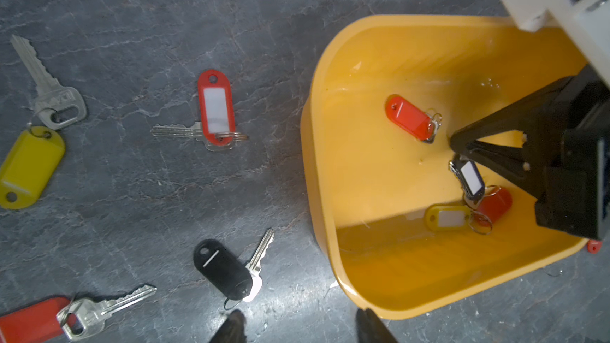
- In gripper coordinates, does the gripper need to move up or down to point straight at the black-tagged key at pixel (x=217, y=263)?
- Down
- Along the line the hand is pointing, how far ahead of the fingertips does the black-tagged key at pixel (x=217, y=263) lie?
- About 66 millimetres
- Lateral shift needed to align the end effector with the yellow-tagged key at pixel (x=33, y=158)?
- Left by 157 millimetres
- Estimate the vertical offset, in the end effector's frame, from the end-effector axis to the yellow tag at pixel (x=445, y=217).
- Down by 37 millimetres
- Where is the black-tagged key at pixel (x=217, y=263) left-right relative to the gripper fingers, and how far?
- Left by 60 millimetres
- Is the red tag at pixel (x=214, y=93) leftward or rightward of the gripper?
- Left
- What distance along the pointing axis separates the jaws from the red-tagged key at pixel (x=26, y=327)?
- About 28 millimetres
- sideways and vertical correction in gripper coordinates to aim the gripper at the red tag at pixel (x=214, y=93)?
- Left by 60 millimetres, up by 66 millimetres
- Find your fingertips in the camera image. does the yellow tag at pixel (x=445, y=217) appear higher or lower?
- Higher
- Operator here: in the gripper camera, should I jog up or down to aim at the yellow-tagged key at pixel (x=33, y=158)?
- Up
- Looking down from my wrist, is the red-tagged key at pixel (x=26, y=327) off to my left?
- Yes
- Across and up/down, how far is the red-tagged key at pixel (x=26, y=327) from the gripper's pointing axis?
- Left by 165 millimetres, down by 47 millimetres
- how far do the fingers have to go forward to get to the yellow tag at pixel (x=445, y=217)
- About 122 millimetres
